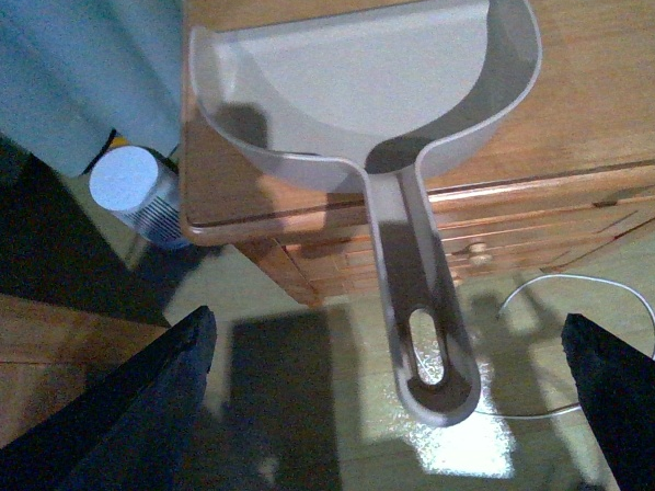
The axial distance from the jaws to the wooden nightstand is 19.7cm.
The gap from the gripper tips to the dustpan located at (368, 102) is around 24.6cm.
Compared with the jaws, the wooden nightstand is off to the right.
